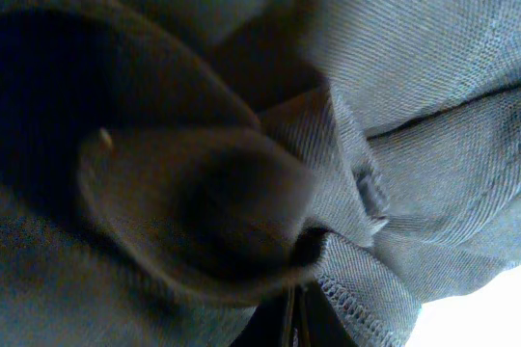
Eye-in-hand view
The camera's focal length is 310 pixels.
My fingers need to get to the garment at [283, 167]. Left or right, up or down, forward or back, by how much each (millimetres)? To get to the garment: 3 millimeters to the left, 41 millimeters up and 4 millimeters back.
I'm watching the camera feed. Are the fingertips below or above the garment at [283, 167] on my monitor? The fingertips appear below the garment at [283, 167] in the photo.
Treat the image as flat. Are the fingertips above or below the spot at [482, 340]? The fingertips appear above the spot at [482, 340] in the image.
